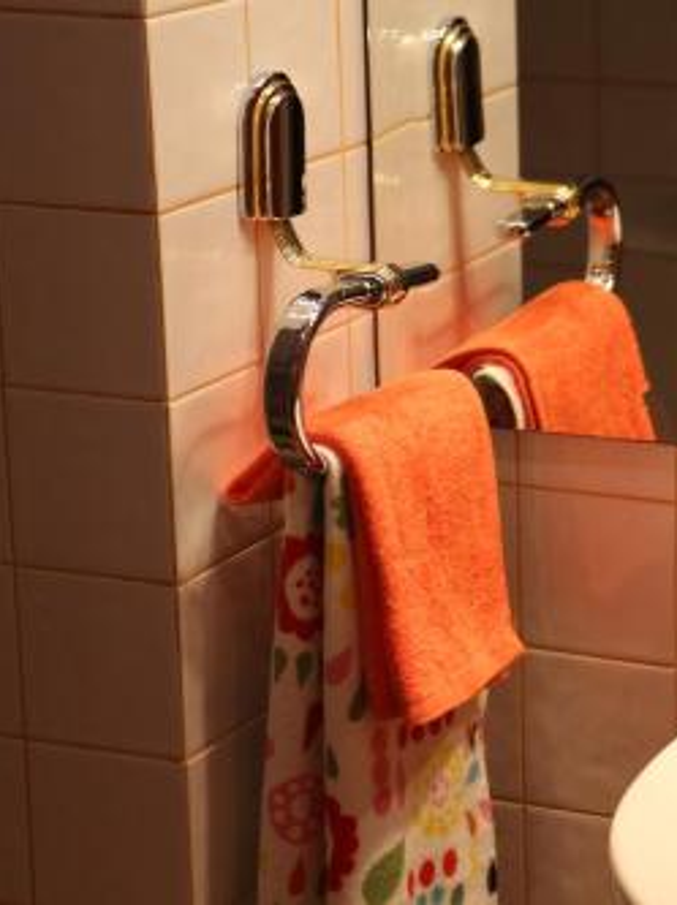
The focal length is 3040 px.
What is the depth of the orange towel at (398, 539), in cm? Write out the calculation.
Endpoints: (319, 411), (505, 671)
Physical size ≈ 17.8 cm
Apparent size = √((505 − 319)² + (671 − 411)²) = 320 px
Distance = focal length × physical size / apparent size = 3040 × 17.8 / 320 = 169.1 cm
